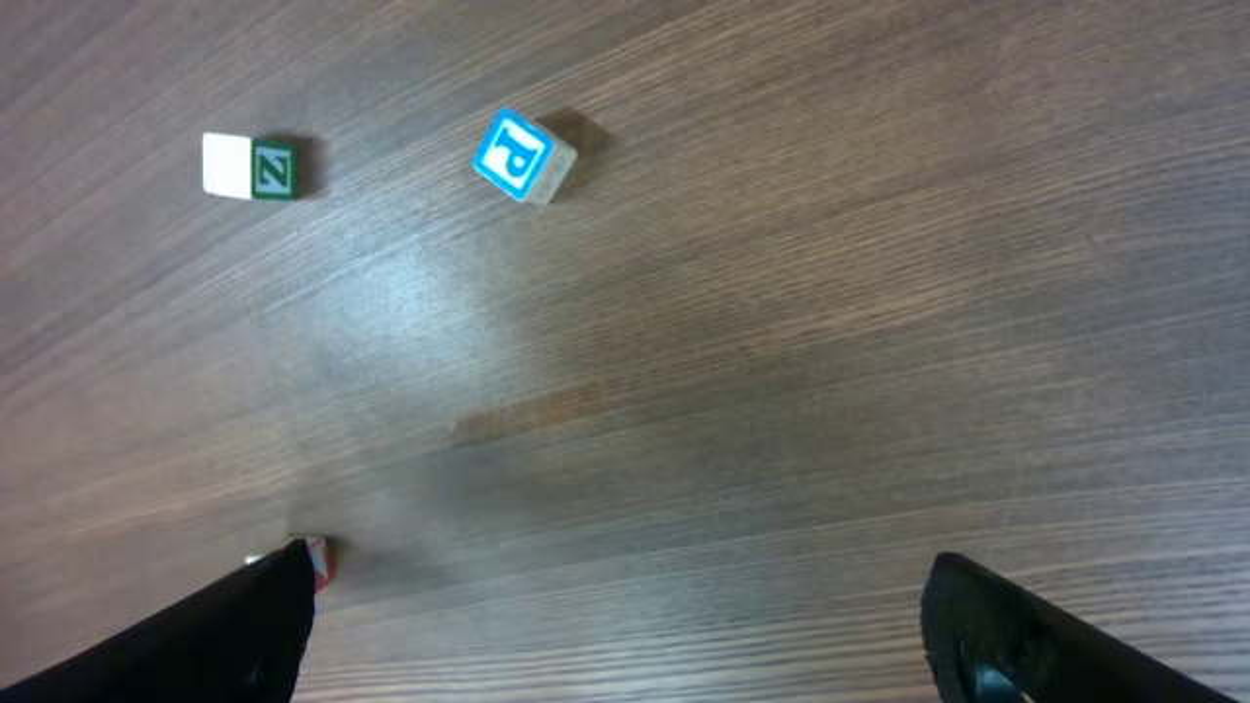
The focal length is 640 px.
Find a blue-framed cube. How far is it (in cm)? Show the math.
Location: (522, 159)
Edge pixels: (487, 135), (560, 184)
Size in pixels = √((560 − 487)² + (184 − 135)²) = 88 px
Actual size ≈ 3.9 cm
Depth = focal length × actual size ÷ size in pixels = 640 × 3.9 ÷ 88 = 28.4 cm
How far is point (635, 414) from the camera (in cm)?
30.8
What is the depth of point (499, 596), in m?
0.350
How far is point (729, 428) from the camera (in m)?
0.296
